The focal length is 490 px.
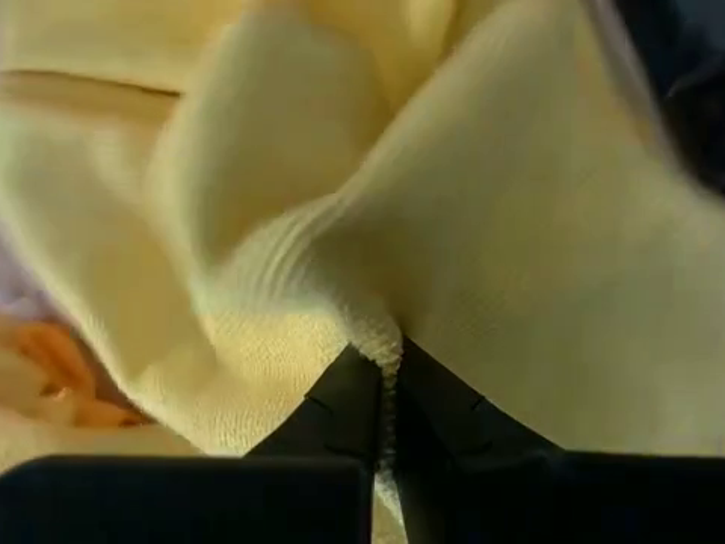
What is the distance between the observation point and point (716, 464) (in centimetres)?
3.8

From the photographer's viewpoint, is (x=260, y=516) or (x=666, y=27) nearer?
(x=260, y=516)

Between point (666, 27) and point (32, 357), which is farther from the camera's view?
point (32, 357)

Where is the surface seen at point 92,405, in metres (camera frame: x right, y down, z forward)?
(-0.127, 0.063, 0.223)

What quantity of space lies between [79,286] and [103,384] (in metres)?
0.129

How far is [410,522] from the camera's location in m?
0.081

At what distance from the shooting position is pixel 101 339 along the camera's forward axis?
0.487 ft

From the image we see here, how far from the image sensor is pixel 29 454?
197 millimetres

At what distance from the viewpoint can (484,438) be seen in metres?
0.063

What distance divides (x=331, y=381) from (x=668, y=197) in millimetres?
170

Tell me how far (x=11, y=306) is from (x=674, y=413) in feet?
1.082

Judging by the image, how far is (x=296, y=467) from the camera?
35 millimetres

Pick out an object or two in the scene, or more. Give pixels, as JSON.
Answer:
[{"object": "yellow towel", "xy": [305, 227]}]

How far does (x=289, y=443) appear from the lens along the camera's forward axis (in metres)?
0.060

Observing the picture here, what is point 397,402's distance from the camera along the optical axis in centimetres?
8.4

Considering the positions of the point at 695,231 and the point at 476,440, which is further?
the point at 695,231

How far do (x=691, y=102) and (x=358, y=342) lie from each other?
185mm

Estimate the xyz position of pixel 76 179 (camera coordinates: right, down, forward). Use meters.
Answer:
(-0.093, -0.030, 0.154)
